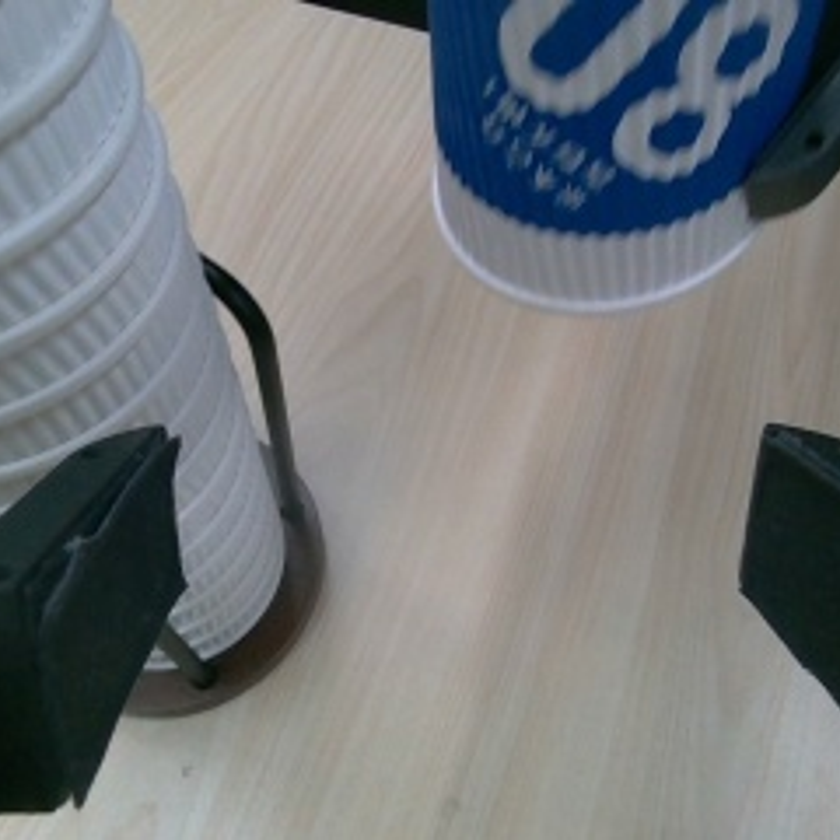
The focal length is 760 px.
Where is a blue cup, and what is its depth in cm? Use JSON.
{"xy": [614, 99], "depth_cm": 11.8}
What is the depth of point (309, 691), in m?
0.257
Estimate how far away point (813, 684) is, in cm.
26.0
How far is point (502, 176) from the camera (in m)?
0.139
